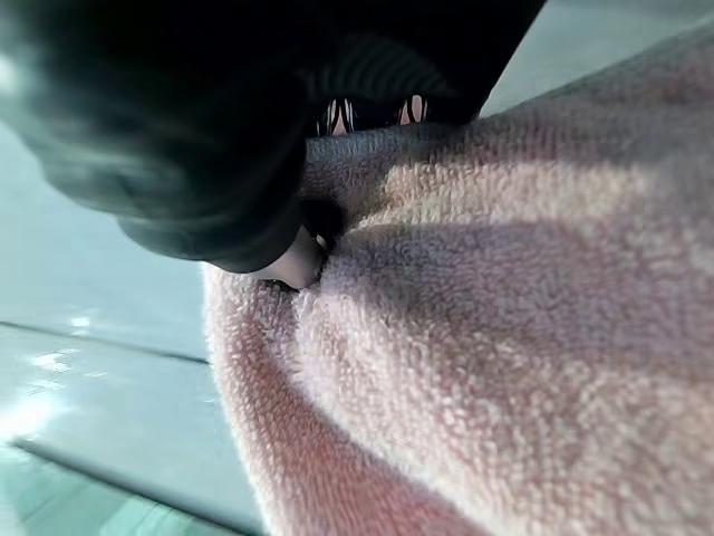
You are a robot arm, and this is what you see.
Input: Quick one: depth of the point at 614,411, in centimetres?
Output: Approximately 8.8 centimetres
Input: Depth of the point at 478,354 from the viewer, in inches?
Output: Approximately 3.9 inches
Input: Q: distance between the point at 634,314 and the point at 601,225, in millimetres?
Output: Approximately 27 millimetres
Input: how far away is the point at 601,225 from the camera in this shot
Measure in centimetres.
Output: Approximately 10.6 centimetres
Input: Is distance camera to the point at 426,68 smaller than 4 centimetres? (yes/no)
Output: No
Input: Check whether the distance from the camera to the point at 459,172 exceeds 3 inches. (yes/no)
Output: Yes
